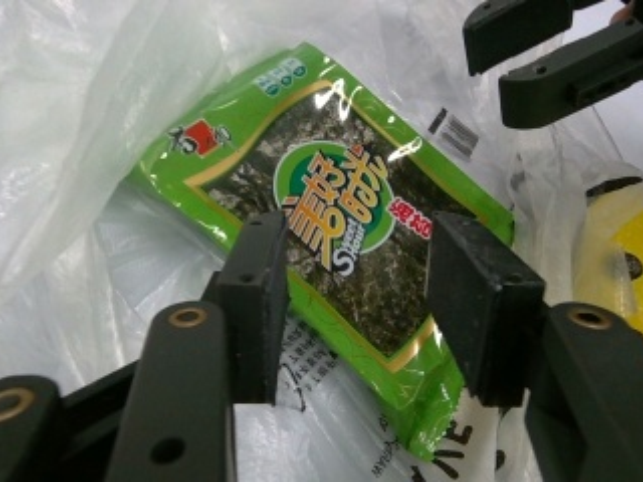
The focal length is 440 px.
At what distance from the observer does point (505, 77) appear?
142 millimetres

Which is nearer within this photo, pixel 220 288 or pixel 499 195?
pixel 220 288

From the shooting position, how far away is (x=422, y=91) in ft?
0.788

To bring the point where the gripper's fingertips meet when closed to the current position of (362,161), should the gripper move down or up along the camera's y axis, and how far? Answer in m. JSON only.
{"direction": "up", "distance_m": 0.035}

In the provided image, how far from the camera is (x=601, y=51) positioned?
13.0cm

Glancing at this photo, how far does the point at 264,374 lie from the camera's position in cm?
7.7

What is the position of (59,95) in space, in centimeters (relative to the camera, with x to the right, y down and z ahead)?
(-10.5, -5.8, 17.2)

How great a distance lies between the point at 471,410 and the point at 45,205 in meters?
0.173

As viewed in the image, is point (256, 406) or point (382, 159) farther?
point (382, 159)

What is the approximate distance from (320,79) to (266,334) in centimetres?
14.4

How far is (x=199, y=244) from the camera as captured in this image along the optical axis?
0.160 meters

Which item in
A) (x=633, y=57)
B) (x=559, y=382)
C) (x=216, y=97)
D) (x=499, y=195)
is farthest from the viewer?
(x=499, y=195)

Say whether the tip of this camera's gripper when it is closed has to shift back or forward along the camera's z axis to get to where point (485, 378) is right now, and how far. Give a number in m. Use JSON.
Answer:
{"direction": "back", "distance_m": 0.029}

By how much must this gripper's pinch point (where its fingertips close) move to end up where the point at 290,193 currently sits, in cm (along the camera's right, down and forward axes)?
(-2.0, -2.0, 5.1)

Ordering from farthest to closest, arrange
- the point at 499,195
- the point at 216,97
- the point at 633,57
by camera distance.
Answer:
the point at 499,195, the point at 216,97, the point at 633,57

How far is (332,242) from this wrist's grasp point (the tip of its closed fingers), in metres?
0.049

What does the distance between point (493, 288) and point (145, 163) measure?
11.4 cm

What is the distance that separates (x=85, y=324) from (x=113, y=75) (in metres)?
0.106

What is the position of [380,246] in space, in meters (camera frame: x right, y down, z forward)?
(0.022, 0.002, 0.166)

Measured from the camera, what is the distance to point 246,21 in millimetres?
223

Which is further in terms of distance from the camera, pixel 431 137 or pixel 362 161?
pixel 431 137

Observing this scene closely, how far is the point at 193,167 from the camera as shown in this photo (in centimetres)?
14.9

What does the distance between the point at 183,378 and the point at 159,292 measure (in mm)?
100

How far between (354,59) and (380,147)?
0.075 meters

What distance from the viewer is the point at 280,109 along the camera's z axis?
0.579 feet

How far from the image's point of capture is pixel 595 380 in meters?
0.058

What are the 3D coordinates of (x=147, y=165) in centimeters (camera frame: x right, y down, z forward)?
(-5.7, -2.5, 14.1)
